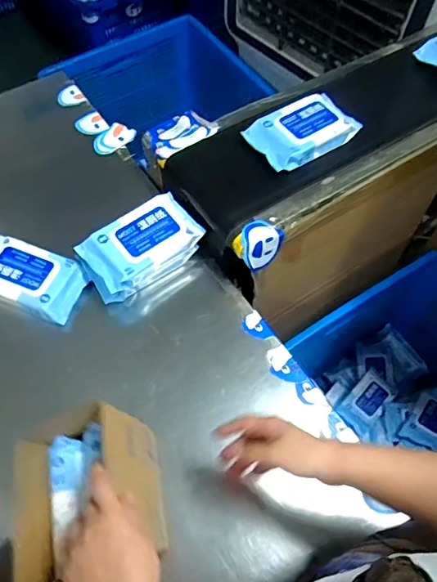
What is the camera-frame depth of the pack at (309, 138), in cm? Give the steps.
Edge pixels: (240, 133), (362, 125)
Real size across the line of sight ≈ 21.2 cm
Size in the image = √((362 - 240)² + (133 - 125)²) = 122 px
Focal length ≈ 460 px
Depth = focal length × real size / size in the image = 460 × 21.2 / 122 = 79.9 cm
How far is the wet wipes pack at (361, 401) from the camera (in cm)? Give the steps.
Edge pixels: (386, 383), (351, 427)
Real size across the line of sight ≈ 16.2 cm
Size in the image = √((386 - 351)² + (427 - 383)²) = 56 px
Depth = focal length × real size / size in the image = 460 × 16.2 / 56 = 133.1 cm
